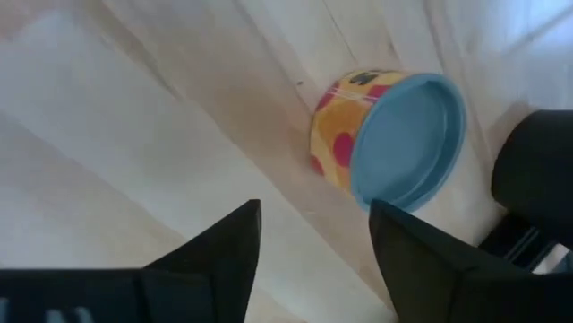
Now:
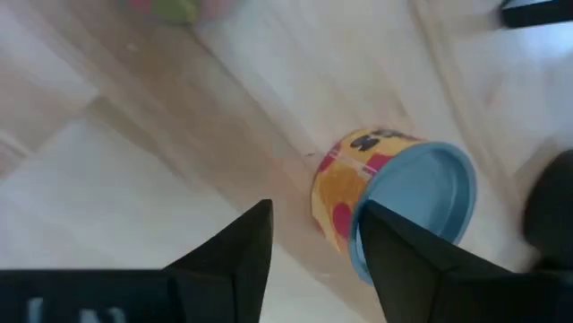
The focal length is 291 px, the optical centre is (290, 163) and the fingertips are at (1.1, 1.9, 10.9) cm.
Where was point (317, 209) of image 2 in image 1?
[316, 145]
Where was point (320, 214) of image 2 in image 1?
[319, 150]
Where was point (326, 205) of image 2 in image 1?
[325, 140]
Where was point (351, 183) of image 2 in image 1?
[352, 113]
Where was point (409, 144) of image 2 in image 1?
[405, 75]
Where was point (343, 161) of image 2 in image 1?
[343, 96]
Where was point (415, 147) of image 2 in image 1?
[411, 77]
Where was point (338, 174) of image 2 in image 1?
[338, 108]
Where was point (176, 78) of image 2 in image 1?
out of view
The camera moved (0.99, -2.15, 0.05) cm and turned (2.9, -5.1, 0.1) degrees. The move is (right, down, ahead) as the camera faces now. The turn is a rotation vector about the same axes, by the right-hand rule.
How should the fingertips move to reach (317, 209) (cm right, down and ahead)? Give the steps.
Same point in image 1: (316, 145)
Lens distortion: small
Without the rotation = (316, 145) rotated by (-2.9, 5.1, -0.1) degrees = (342, 160)
Parallax in y = 160 − 209 = -49 px
Pixels from centre = 160 − 163 = -3 px
Depth = (focal length × move down − pixels from centre × move ahead) / parallax = (291 × (-2.15) − (-3) × 0.05) / (-49) = (-625.65 − (-0.15)) / (-49) = -625.5 / (-49) = 12.8 cm
Right of the camera = (x − centre x) × depth / focal length = (317 − 290) × 12.8 / 291 = 1.2 cm
Down from the camera = (y − centre y) × depth / focal length = (209 − 163) × 12.8 / 291 = 2.0 cm
From the fingertips = (right, down, depth) − fingertips = (1.2, 2.0, 12.8) − (1.1, 1.9, 10.9) = (0.1, 0.1, 1.9) cm
Would the fingertips close on that exact spot? no
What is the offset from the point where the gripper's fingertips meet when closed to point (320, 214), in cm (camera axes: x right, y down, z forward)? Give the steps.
Same point in image 1: (319, 150)
Lens distortion: small
Without the rotation = (319, 150) rotated by (-2.9, 5.1, -0.1) degrees = (345, 165)
Parallax in y = 165 − 214 = -49 px
Pixels from centre = 165 − 163 = 2 px
Depth = (focal length × move down − pixels from centre × move ahead) / parallax = (291 × (-2.15) − 2 × 0.05) / (-49) = (-625.65 − 0.1) / (-49) = -625.75 / (-49) = 12.8 cm
Right of the camera = (x − centre x) × depth / focal length = (320 − 290) × 12.8 / 291 = 1.3 cm
Down from the camera = (y − centre y) × depth / focal length = (214 − 163) × 12.8 / 291 = 2.2 cm
From the fingertips = (right, down, depth) − fingertips = (1.3, 2.2, 12.8) − (1.1, 1.9, 10.9) = (0.2, 0.3, 1.9) cm
Would the fingertips close on that exact spot? no
